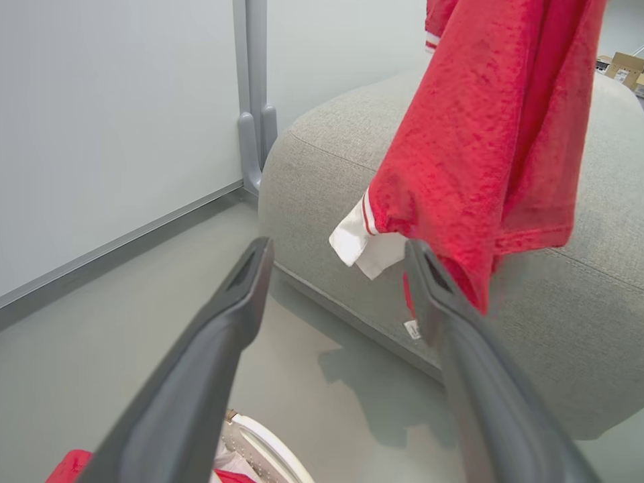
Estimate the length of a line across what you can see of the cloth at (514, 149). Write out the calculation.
Real span ≈ 12.7 cm
Edge pixels: (409, 106), (577, 176)
Span in pixels = √((577 - 409)² + (176 - 106)²) = 182 px
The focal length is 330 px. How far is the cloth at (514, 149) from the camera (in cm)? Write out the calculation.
Depth = focal length × real span / span in pixels = 330 × 12.7 / 182 = 23.0 cm
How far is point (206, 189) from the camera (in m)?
0.729
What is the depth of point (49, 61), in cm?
40.7
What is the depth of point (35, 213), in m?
0.474
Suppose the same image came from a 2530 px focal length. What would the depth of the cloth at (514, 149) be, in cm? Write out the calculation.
Depth = focal length × real span / span in pixels = 2530 × 12.7 / 182 = 176.5 cm
